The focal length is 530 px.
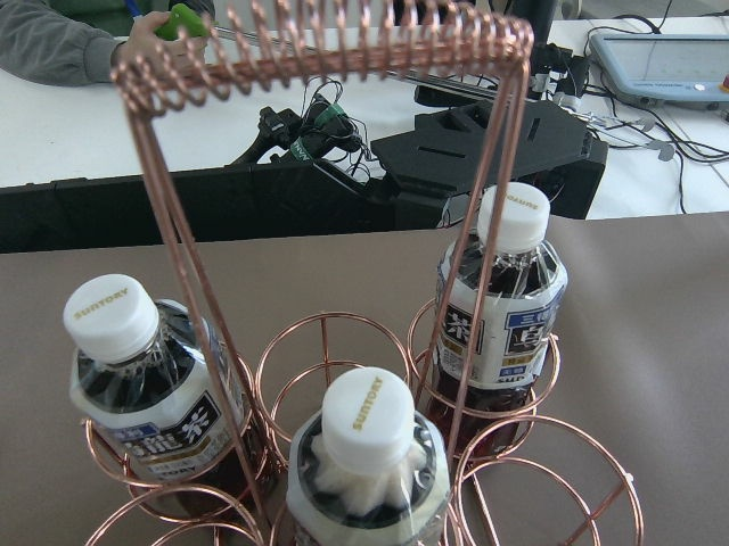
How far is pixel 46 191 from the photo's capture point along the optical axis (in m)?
0.50

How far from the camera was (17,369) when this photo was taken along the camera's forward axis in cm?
42.4

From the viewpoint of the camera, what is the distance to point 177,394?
0.22m

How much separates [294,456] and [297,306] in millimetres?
272

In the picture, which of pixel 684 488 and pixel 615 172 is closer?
pixel 684 488

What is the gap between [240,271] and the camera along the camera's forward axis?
19.40 inches

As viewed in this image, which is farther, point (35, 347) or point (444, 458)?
point (35, 347)

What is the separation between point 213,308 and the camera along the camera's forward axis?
0.19 m

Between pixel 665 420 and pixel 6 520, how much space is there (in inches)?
18.54

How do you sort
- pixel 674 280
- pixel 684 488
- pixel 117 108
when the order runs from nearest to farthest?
pixel 684 488
pixel 674 280
pixel 117 108

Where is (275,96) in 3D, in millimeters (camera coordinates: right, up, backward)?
(-152, 304, -894)

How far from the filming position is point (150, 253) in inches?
19.98

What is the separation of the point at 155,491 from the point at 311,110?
0.54 meters

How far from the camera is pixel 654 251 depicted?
1.685 ft

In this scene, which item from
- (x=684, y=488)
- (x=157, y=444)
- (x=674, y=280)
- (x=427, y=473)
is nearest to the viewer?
(x=427, y=473)

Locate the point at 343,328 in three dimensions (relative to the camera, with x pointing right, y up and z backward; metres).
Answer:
(-0.018, -0.045, -0.452)

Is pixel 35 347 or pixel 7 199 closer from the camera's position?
pixel 35 347

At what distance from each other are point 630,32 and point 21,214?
1.10 meters

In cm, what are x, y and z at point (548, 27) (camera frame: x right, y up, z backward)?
(31.3, 42.5, -90.3)

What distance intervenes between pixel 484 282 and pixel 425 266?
32.8 cm

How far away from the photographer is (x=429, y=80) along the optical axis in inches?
30.97

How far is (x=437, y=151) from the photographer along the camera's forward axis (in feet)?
1.91

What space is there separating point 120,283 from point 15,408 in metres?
0.28
